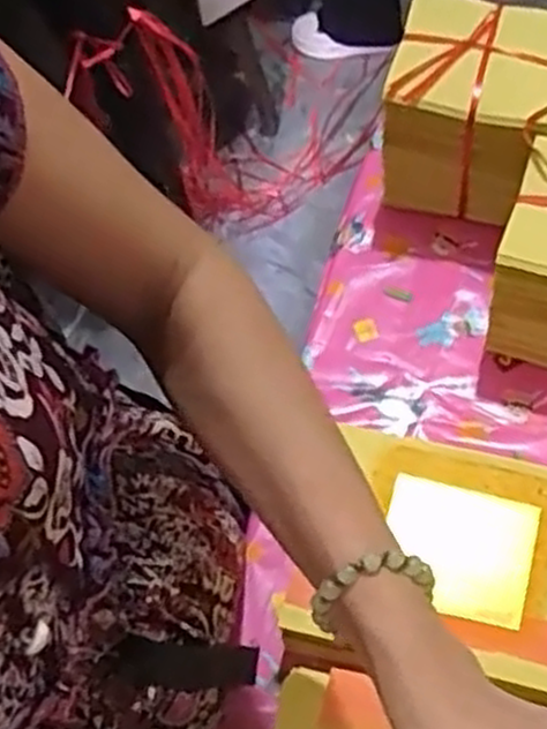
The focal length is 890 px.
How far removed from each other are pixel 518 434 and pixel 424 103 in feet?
0.895

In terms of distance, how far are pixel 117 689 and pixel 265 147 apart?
1559 millimetres

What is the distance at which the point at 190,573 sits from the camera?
0.506 metres

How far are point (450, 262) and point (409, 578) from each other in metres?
0.493

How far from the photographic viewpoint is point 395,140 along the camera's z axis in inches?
30.16

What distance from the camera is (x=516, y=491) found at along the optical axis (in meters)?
0.630

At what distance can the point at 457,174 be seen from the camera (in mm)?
766

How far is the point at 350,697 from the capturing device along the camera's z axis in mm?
501

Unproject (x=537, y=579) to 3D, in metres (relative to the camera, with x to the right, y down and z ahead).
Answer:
(0.185, 0.151, 0.599)

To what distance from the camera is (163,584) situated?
48.0 centimetres

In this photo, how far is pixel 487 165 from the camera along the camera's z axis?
0.748 metres

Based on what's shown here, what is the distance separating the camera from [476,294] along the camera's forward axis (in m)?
0.781

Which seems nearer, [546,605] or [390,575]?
[390,575]

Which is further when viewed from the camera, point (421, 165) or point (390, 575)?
point (421, 165)

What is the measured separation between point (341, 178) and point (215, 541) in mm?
1321

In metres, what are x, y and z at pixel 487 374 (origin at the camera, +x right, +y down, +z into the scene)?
(0.183, 0.009, 0.744)

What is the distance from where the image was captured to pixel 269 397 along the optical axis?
382 millimetres

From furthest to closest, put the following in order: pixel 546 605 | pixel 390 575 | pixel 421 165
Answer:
1. pixel 421 165
2. pixel 546 605
3. pixel 390 575

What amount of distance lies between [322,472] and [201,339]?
0.253 ft

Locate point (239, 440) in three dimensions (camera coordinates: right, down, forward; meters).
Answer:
(-0.014, 0.033, 0.384)

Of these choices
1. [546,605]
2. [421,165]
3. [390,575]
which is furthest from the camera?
[421,165]

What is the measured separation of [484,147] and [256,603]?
1.352 feet
